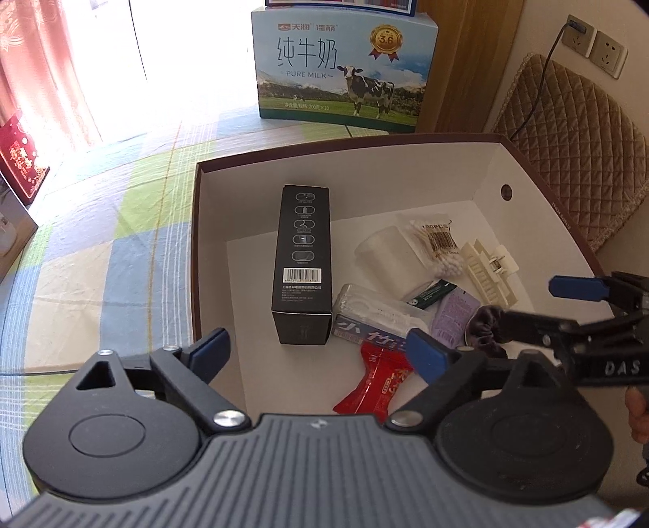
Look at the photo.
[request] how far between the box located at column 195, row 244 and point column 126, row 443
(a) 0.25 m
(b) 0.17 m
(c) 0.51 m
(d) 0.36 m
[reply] b
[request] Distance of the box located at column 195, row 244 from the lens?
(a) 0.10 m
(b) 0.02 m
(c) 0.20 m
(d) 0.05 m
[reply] c
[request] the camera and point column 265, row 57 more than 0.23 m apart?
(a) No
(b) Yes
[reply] b
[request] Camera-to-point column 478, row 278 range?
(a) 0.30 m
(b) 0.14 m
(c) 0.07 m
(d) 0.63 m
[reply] a
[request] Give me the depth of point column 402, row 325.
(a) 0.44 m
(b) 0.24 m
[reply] b
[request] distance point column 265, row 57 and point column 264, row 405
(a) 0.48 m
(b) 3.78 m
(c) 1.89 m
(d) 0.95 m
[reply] a
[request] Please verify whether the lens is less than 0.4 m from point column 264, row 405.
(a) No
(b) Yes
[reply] b
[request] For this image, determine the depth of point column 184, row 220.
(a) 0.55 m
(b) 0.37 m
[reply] b
